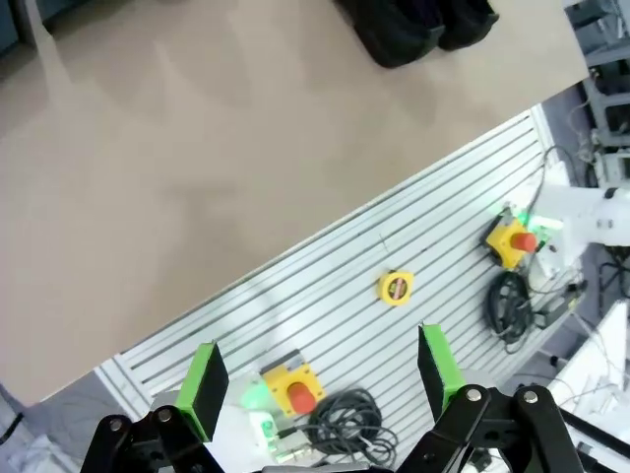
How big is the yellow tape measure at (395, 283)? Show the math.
Physical size: about 6.3 cm
Endpoints: (392, 306), (397, 270)
Size in pixels = sqrt((397 - 392)^2 + (306 - 270)^2) = 36 px
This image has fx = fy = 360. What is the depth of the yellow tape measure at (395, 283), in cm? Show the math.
Distance = focal length * physical size / size in pixels = 360 * 6.3 / 36 = 63.0 cm
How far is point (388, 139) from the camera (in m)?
0.436
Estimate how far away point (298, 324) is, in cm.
57.9
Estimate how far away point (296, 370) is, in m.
0.528
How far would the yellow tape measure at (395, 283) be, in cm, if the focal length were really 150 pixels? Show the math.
Distance = focal length * physical size / size in pixels = 150 * 6.3 / 36 = 26.2 cm
